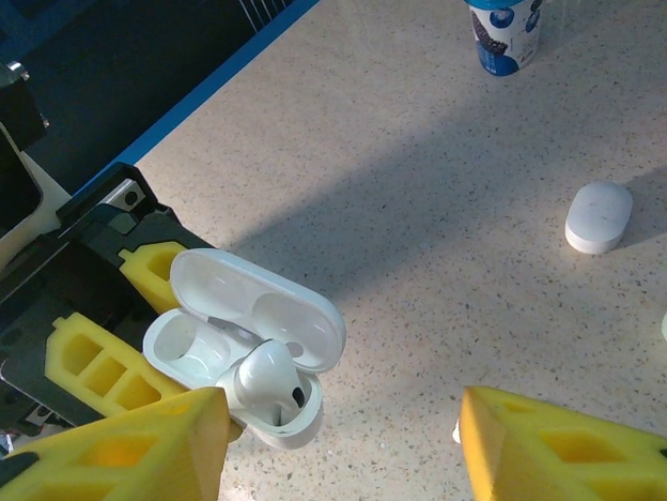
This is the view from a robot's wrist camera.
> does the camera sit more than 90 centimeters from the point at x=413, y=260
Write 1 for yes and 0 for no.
0
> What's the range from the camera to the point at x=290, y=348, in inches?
4.8
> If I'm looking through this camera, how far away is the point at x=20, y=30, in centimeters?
53.7
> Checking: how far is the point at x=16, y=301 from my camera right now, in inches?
5.4
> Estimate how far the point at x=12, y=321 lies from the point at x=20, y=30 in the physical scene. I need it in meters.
0.585
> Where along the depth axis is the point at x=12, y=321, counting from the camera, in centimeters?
13.6
